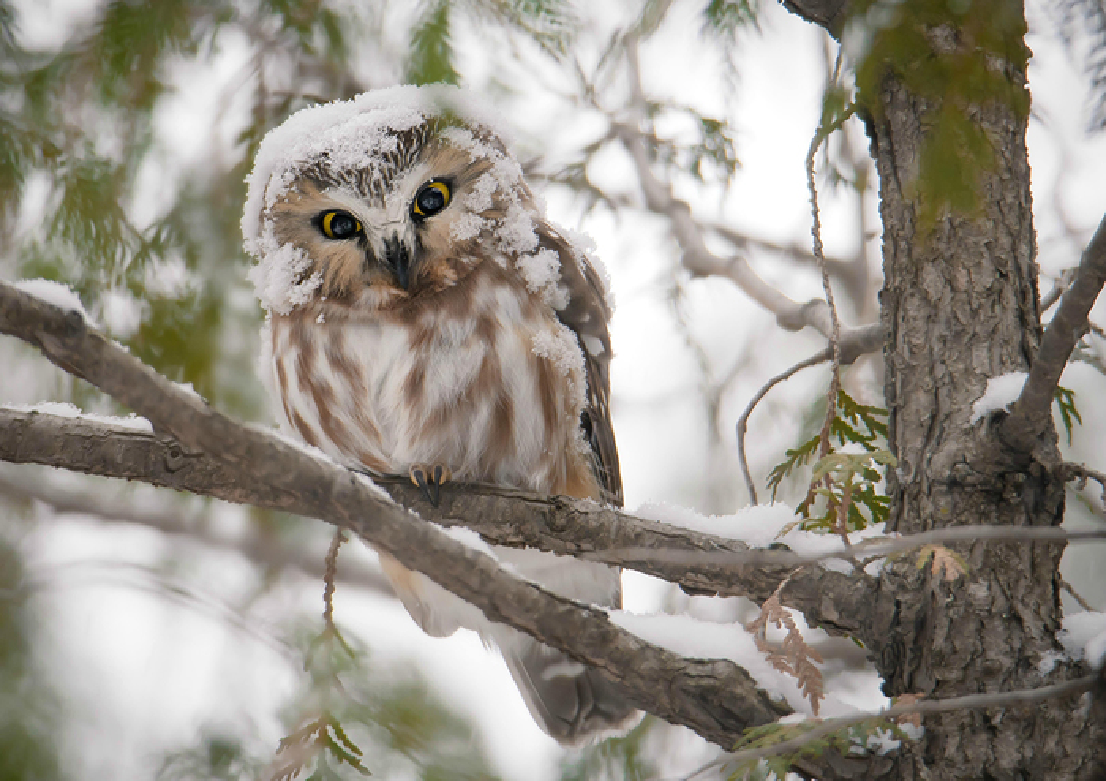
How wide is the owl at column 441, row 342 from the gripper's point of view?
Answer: Around 0.094 m
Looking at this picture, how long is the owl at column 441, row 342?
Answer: Around 0.185 m
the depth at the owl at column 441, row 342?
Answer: Around 0.326 m
